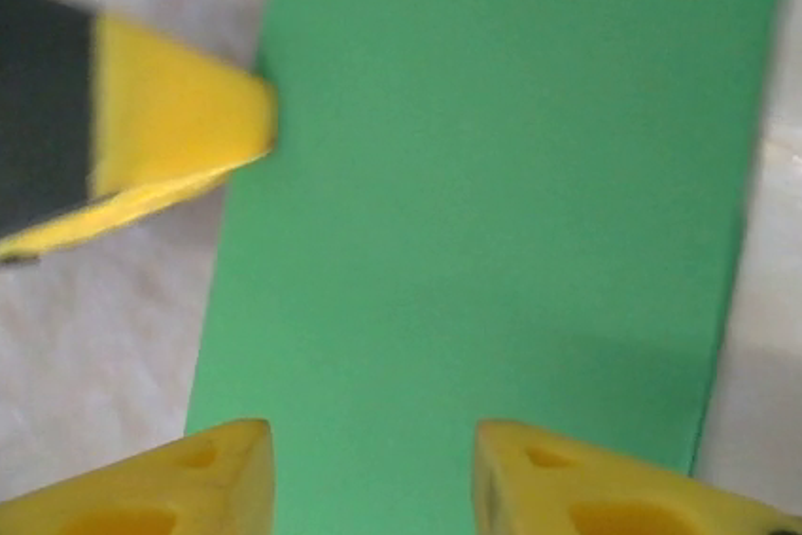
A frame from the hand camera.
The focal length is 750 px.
> Is the gripper pointing at the green sheet near (521, 93) tightly enough, meaning within 20 mm?
No
> How far must you still advance to be level with the green sheet near (521, 93)? Report lengths in millimetres. A rough figure will do.
Around 76 mm
